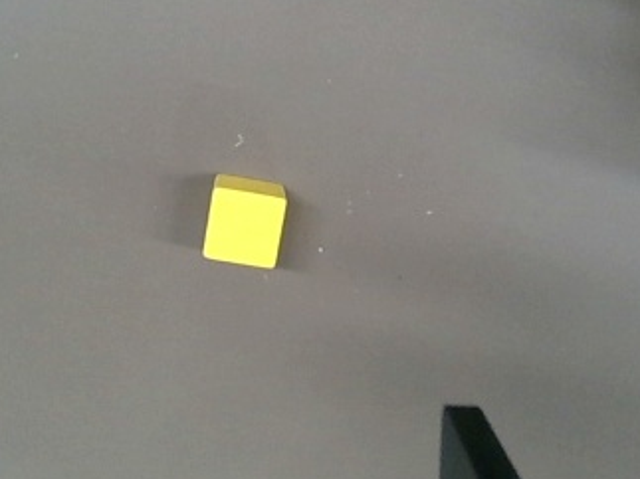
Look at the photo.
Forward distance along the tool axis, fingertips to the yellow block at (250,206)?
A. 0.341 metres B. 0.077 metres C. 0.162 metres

A

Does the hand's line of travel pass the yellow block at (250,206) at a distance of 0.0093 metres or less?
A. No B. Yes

A

